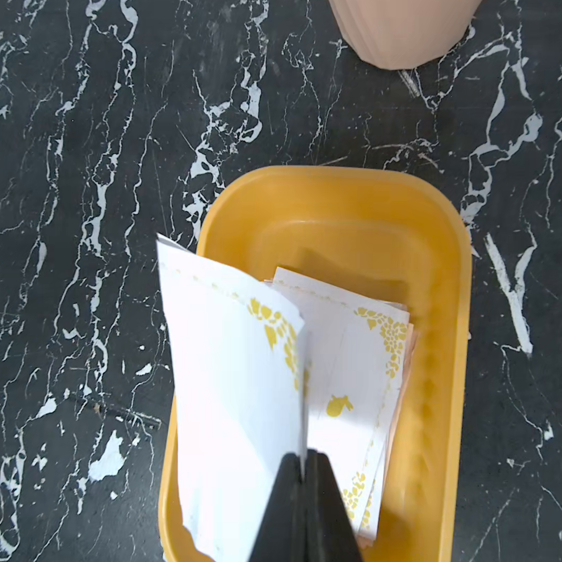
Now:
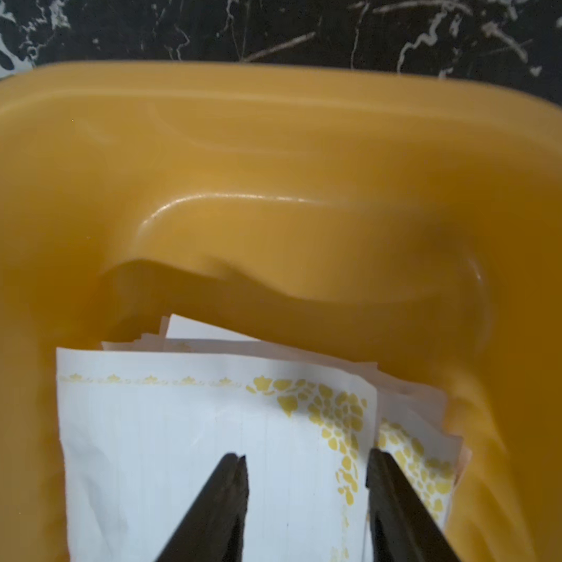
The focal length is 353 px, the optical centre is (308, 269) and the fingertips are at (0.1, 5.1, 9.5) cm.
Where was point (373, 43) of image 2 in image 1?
[372, 160]
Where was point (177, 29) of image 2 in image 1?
[286, 154]
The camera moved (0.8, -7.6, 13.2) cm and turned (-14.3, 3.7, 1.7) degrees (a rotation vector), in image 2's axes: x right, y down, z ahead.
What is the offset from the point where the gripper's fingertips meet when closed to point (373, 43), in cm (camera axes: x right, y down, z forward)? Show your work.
Same point in image 1: (372, 160)
Lens distortion: small
Without the rotation = (372, 160) rotated by (14.3, -3.7, -1.7) degrees = (350, 53)
Disparity in x = 350 - 373 = -23 px
Pixels from centre = 350 - 308 = 42 px
Depth = (focal length * move right - pixels from centre * move ahead) / disparity = (353 * 0.8 - 42 * 13.2) / (-23) = (282.4 - 554.4) / (-23) = -272 / (-23) = 11.8 cm
Right of the camera ≈ 2.2 cm
Down from the camera ≈ -7.1 cm
From the fingertips = (right, down, depth) - fingertips = (2.2, -7.1, 11.8) - (0.1, 5.1, 9.5) = (2.1, -12.2, 2.3) cm
If I closed now, would that point be between the fingertips? no
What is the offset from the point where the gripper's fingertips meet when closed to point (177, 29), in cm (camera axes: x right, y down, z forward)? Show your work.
Same point in image 1: (286, 154)
Lens distortion: small
Without the rotation = (286, 154) rotated by (14.3, -3.7, -1.7) degrees = (253, 45)
Disparity in x = 253 - 177 = 76 px
Pixels from centre = 253 - 308 = -55 px
Depth = (focal length * move right - pixels from centre * move ahead) / disparity = (353 * 0.8 - (-55) * 13.2) / 76 = (282.4 - (-726)) / 76 = 1008.4 / 76 = 13.3 cm
Right of the camera ≈ -4.9 cm
Down from the camera ≈ -8.5 cm
From the fingertips = (right, down, depth) - fingertips = (-4.9, -8.5, 13.3) - (0.1, 5.1, 9.5) = (-5.0, -13.6, 3.8) cm
If I closed now, would that point be between the fingertips? no
